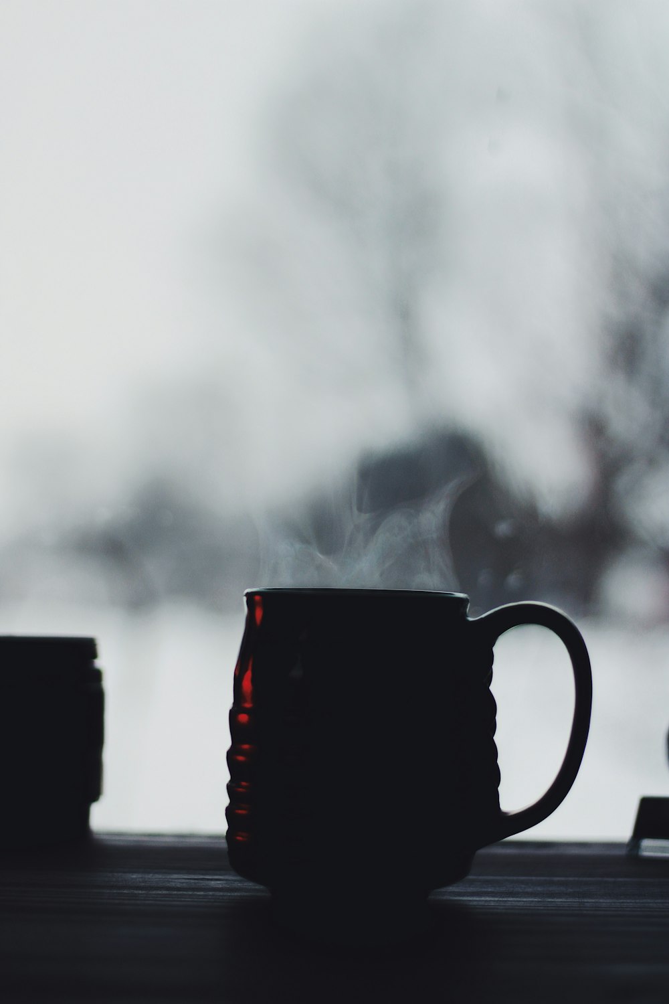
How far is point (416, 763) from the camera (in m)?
0.80
